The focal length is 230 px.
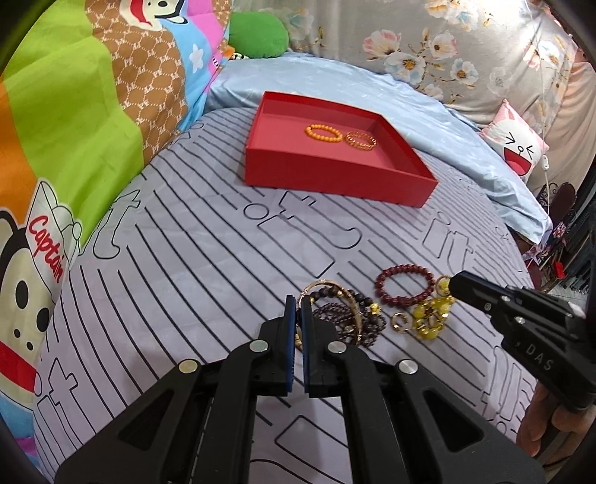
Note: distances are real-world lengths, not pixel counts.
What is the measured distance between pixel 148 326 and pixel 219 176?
18.3 centimetres

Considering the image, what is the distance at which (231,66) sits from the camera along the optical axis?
21.11 inches

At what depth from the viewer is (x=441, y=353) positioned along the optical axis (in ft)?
0.538

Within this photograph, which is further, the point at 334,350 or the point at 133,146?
the point at 133,146

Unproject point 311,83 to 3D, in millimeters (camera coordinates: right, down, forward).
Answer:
(35, -411, 493)

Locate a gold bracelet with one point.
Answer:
[360,141]

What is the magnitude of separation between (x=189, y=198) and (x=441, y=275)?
0.289 m

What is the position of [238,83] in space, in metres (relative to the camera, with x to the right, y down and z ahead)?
(-0.130, -0.351, 0.407)

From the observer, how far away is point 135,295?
0.147 meters

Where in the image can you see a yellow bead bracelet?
[428,317]

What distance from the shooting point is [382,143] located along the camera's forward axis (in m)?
0.387

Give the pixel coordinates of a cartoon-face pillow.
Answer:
(514,149)

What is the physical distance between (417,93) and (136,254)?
4.124 feet

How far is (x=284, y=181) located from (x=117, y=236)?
0.614ft

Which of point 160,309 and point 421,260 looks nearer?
point 160,309

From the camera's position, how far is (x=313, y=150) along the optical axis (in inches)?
12.78

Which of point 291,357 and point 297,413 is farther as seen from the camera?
point 297,413

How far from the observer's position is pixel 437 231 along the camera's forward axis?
0.875 ft

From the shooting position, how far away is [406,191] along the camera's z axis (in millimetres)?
263

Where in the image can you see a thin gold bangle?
[356, 309]

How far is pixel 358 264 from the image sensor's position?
0.209 metres

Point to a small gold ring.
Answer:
(400,322)

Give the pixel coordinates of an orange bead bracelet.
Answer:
(323,132)
